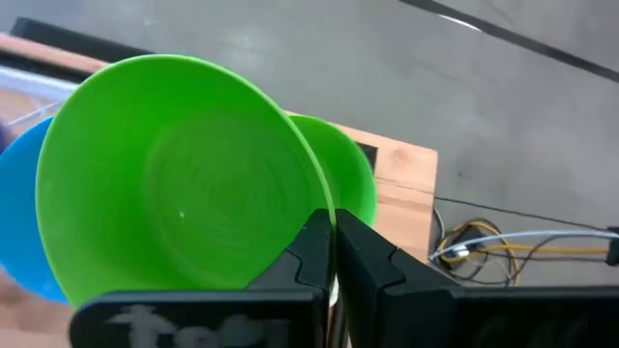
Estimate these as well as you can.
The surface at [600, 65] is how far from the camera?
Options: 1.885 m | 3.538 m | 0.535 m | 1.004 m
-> 1.885 m
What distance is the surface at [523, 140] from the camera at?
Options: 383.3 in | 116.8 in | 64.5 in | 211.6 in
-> 64.5 in
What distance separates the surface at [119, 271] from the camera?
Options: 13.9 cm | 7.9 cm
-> 13.9 cm
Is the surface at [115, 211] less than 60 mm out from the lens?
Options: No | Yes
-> No
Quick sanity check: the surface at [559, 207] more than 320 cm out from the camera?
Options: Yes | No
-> No
